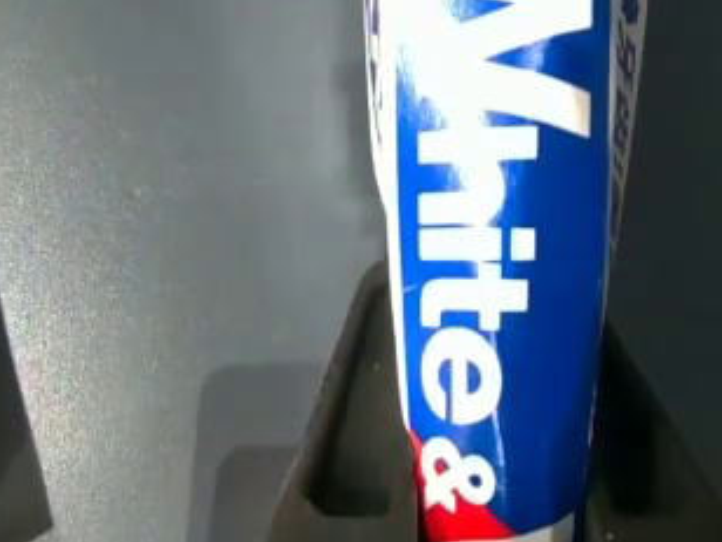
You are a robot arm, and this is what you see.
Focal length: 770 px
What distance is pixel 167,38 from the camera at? 14.0 cm
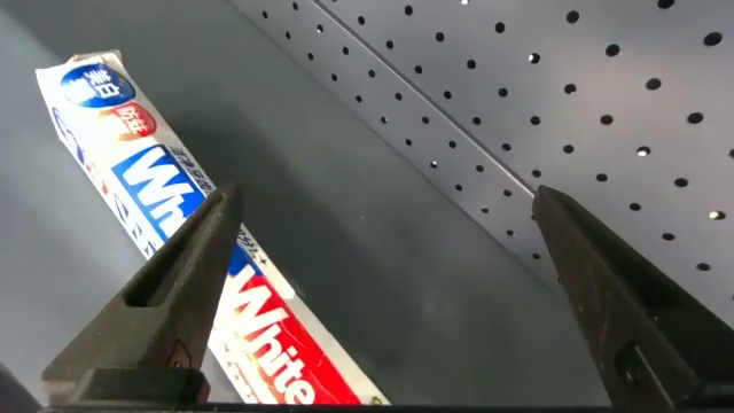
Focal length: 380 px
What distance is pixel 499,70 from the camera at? 20.8 cm
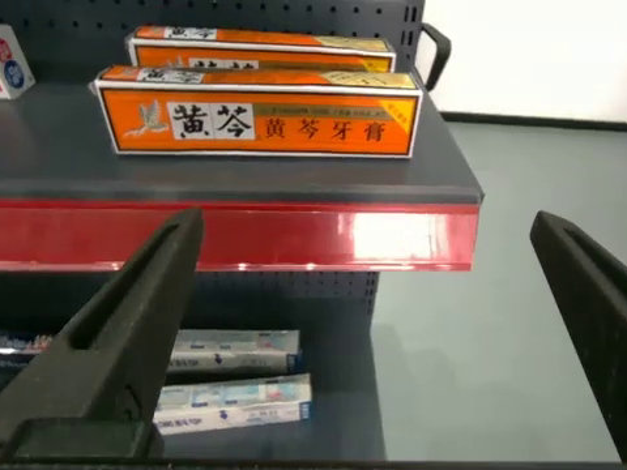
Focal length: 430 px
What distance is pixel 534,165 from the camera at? 217.4 cm
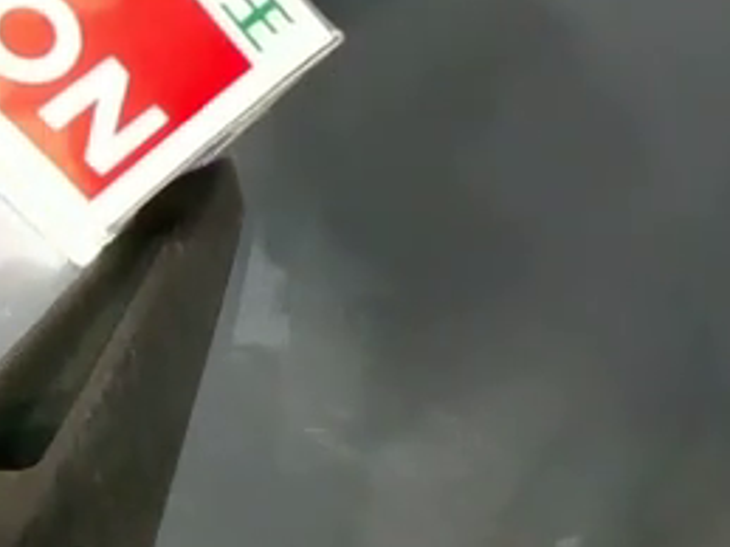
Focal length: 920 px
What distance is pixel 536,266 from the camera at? 16.9 cm
